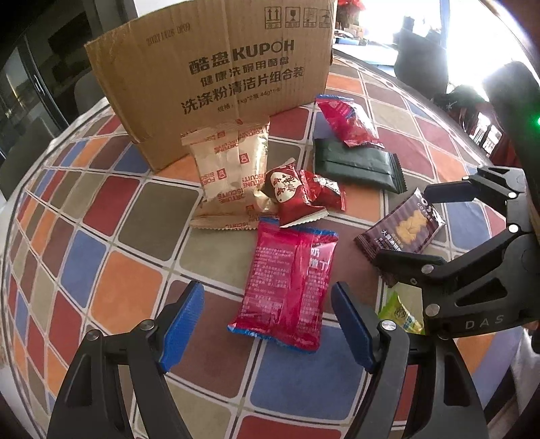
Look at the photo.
Prompt: The pink packet — how wide is it in reality?
A) 0.069 m
B) 0.099 m
C) 0.048 m
D) 0.142 m
Response: C)

Prompt: Say how far the cardboard box at pixel [216, 78] is from the pink packet at pixel [290, 283].
A) 0.060 m
B) 0.170 m
C) 0.101 m
D) 0.036 m
Response: B)

